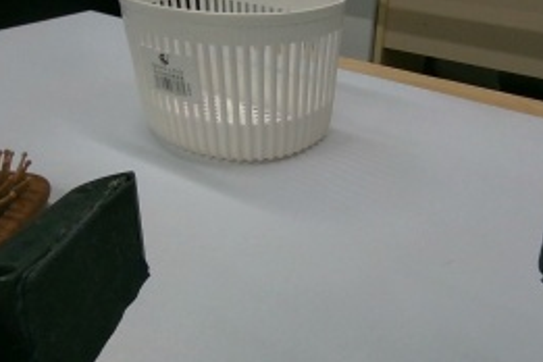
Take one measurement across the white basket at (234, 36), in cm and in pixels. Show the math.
Physical span ≈ 13.9 cm
Opposite edges: (135, 62), (342, 17)
Span in the image = √((342 - 135)² + (62 - 17)²) = 212 px
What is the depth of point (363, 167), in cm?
30.9
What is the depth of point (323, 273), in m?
0.222
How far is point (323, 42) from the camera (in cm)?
28.3
